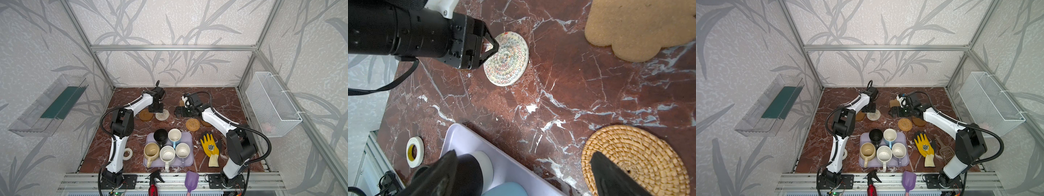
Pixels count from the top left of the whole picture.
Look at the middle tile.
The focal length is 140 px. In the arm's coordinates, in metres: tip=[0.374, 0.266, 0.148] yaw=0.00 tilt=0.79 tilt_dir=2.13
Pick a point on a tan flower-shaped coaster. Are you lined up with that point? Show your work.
Tan flower-shaped coaster: at (642, 14)
Where the gripper would land if lowered vertically: (562, 128)
Gap right in the picture ≈ 0.115 m
Gap up in the picture ≈ 0.145 m
Picture right, in the arm's axes = (cos(yaw), sin(yaw)) = (cos(0.00), sin(0.00)) = (1.000, 0.000)
Picture up, in the arm's axes = (-sin(yaw), cos(yaw)) = (0.000, 1.000)
Move = gap right * picture right + gap up * picture up = 0.115 * (1.000, 0.000) + 0.145 * (0.000, 1.000) = (0.115, 0.145) m
Target = tip + move = (0.374, 0.266) + (0.115, 0.145) = (0.489, 0.411) m
Length of the move = sqrt(0.115^2 + 0.145^2) = 0.185 m
Lined up (within 0.02 m)? 0.185 >= 0.02, so no
